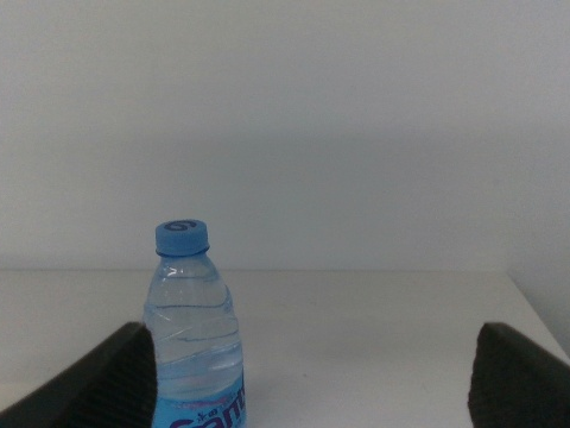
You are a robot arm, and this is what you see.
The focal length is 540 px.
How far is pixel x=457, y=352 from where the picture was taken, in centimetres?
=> 49.1 cm
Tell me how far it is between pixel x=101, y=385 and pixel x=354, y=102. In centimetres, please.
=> 54.9 cm
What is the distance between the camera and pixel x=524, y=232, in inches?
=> 25.1 in
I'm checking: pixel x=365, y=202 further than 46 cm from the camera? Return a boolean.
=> true
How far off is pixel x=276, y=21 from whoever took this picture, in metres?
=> 0.584 m
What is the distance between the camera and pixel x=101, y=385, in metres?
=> 0.090 m
